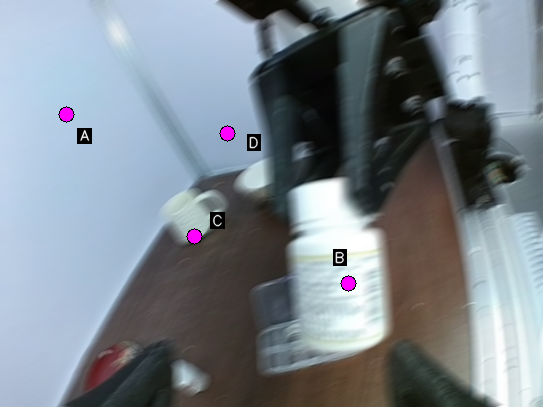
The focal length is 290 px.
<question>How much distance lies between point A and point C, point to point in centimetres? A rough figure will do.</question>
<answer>45</answer>
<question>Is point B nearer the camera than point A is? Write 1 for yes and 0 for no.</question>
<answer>1</answer>
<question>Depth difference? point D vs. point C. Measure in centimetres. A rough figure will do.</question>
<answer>20</answer>
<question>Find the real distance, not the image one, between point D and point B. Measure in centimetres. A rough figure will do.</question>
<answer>80</answer>
